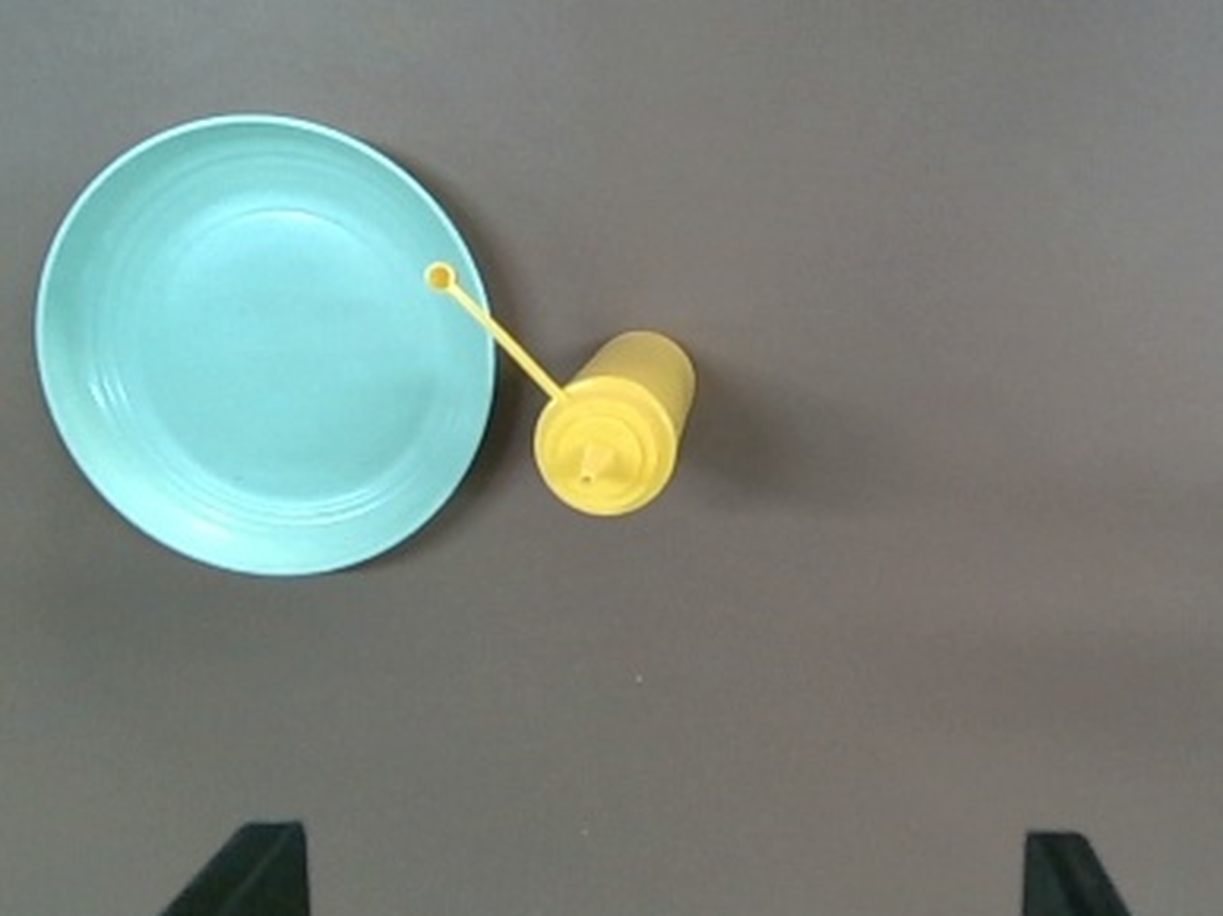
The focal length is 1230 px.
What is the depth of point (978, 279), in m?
0.537
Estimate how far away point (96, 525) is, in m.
0.563
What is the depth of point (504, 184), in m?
0.534
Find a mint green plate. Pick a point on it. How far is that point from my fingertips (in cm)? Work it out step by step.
Where the fingertips would meet: at (676, 857), depth ≈ 16.4 cm
Mint green plate: at (260, 377), depth ≈ 54.4 cm
Ahead = object depth − fingertip depth = 54.4 − 16.4 = 38.0 cm
Right of the fingertips ≈ -21.0 cm
Down from the fingertips ≈ -7.6 cm
Straight-line distance = √(ahead² + right² + down²) = √(38.0² + (-21.0)² + (-7.6)²) = 44.1 cm
